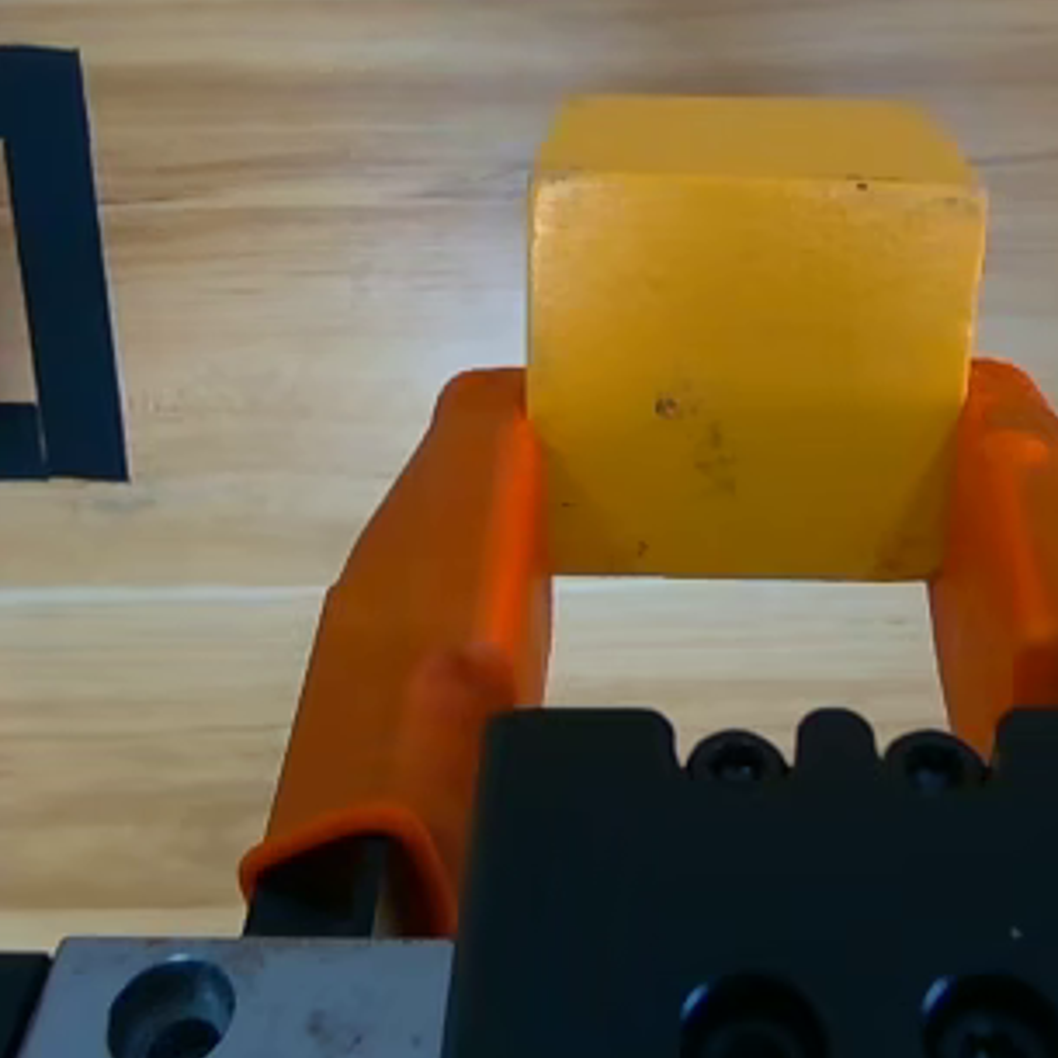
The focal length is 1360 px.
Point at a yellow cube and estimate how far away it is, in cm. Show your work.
Position in the image: (754, 272)
Edges: (527, 331), (967, 341)
Size in the image = sqrt((967 - 527)**2 + (341 - 331)**2) = 440 px
Actual size ~ 4.0 cm
Distance from the camera = focal length * actual size / size in the image = 1360 * 4.0 / 440 = 12.4 cm
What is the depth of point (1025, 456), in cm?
11.9
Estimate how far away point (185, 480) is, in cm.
32.6
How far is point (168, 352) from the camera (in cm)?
31.8
